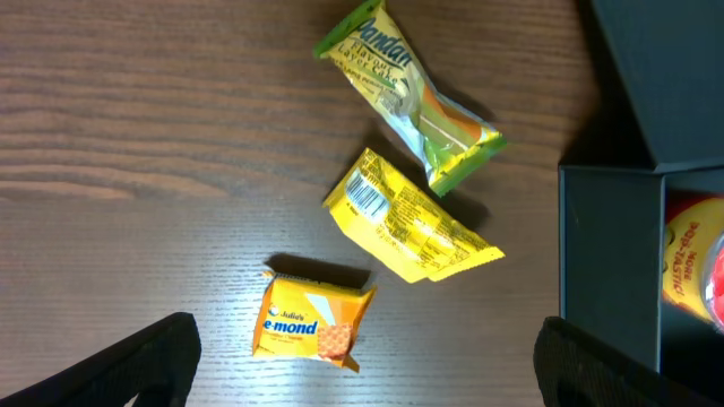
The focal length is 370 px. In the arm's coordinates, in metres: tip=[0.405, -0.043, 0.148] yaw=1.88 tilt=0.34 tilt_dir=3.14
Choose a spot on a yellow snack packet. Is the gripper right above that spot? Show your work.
Yellow snack packet: pixel (388, 216)
Spot straight below the gripper: (339, 229)
Offset right in the picture ≈ 0.028 m
Offset up in the picture ≈ 0.010 m
Picture right, in the arm's axes = (cos(yaw), sin(yaw)) = (cos(1.88), sin(1.88)) = (-0.304, 0.953)
Picture up, in the arm's axes = (-sin(yaw), cos(yaw)) = (-0.953, -0.304)
Move = offset right · picture right + offset up · picture up = 0.028 · (-0.304, 0.953) + 0.010 · (-0.953, -0.304) = (-0.018, 0.024) m
Target = tip + move = (0.405, -0.043) + (-0.018, 0.024) = (0.387, -0.019) m
Length of the move = √((-0.018)² + 0.024²) = 0.030 m
Lined up (within 0.02 m)? 0.030 ≥ 0.02, so no
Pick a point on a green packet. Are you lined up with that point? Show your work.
Green packet: pixel (450, 139)
Spot straight below the gripper: (339, 229)
Offset right in the picture ≈ 0.064 m
Offset up in the picture ≈ 0.056 m
Picture right, in the arm's axes = (cos(yaw), sin(yaw)) = (cos(1.88), sin(1.88)) = (-0.304, 0.953)
Picture up, in the arm's axes = (-sin(yaw), cos(yaw)) = (-0.953, -0.304)
Move = offset right · picture right + offset up · picture up = 0.064 · (-0.304, 0.953) + 0.056 · (-0.953, -0.304) = (-0.073, 0.044) m
Target = tip + move = (0.405, -0.043) + (-0.073, 0.044) = (0.332, 0.001) m
Length of the move = √((-0.073)² + 0.044²) = 0.085 m
Lined up (within 0.02 m)? 0.085 ≥ 0.02, so no
